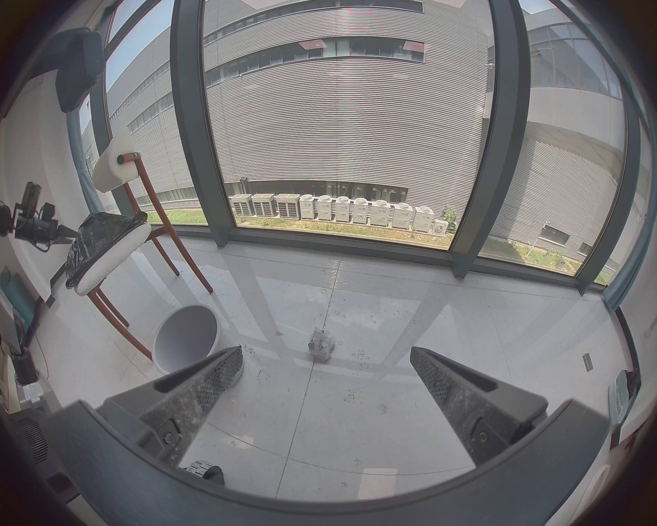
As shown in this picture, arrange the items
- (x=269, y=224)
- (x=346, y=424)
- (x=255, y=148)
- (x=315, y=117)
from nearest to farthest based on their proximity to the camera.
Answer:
1. (x=346, y=424)
2. (x=315, y=117)
3. (x=255, y=148)
4. (x=269, y=224)

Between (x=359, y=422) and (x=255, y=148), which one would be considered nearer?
(x=359, y=422)

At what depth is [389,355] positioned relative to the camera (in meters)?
0.57

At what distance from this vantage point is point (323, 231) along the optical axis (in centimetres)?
104.5

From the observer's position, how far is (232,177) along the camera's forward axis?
0.93m

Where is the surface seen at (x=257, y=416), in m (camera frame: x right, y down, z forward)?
(-0.213, 0.471, 0.423)

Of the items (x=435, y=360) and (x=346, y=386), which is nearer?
(x=435, y=360)

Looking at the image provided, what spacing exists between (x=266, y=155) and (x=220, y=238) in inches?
23.33

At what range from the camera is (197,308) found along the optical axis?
0.46 metres

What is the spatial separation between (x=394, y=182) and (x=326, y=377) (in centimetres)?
86.5

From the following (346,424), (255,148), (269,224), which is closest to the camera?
(346,424)

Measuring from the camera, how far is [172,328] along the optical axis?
0.43 metres

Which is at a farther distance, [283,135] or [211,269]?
[211,269]

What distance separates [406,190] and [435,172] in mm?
162

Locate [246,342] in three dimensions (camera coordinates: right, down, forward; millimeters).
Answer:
(-304, 303, 615)

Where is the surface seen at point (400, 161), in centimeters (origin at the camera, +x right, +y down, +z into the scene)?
(33.8, -46.5, 70.7)

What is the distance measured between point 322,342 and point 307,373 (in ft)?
0.39

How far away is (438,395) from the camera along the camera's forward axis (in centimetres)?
6.4

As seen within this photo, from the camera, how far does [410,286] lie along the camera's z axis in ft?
2.65

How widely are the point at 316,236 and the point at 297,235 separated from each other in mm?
119

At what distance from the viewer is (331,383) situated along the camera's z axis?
20.11 inches

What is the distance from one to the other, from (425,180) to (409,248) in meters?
0.38

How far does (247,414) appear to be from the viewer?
426 mm
